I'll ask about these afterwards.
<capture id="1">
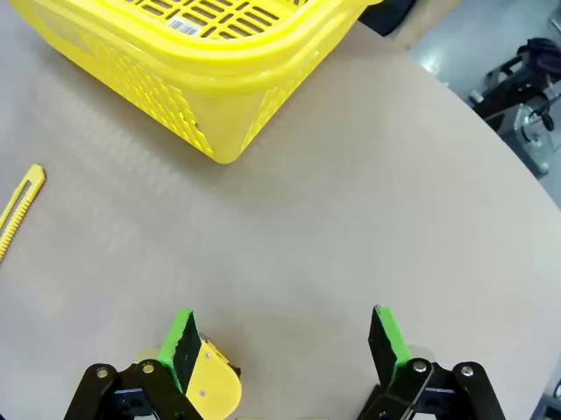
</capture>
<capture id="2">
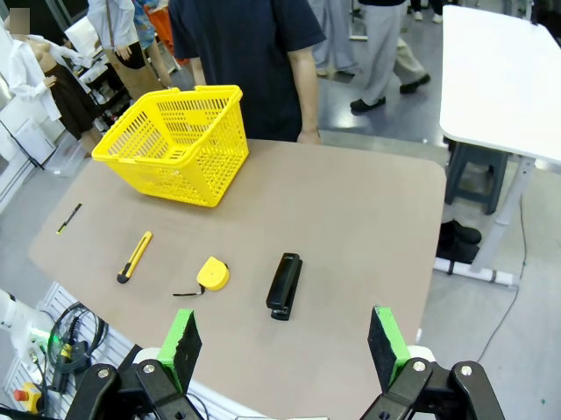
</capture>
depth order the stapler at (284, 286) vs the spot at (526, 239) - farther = The spot at (526, 239).
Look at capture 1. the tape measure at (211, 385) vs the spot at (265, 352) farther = The spot at (265, 352).
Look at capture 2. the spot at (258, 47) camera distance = 756 mm.
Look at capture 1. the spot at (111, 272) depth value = 235 mm.
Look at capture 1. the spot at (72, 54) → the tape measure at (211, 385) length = 313 mm.
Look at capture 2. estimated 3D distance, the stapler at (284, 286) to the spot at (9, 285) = 3104 mm.
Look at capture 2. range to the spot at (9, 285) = 2178 mm.
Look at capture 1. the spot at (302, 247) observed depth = 261 mm.
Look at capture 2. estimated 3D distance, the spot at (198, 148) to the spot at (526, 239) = 1665 mm.
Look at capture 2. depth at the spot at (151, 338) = 574 mm.
